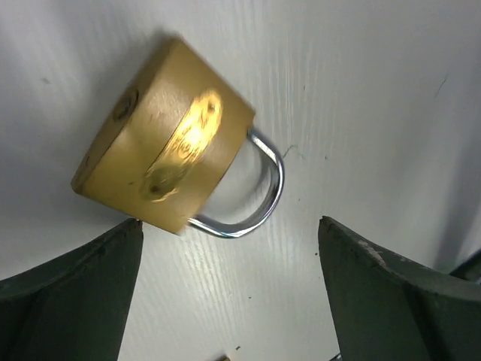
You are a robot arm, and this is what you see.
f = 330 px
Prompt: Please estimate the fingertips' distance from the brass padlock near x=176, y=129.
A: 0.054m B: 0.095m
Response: A: 0.054m

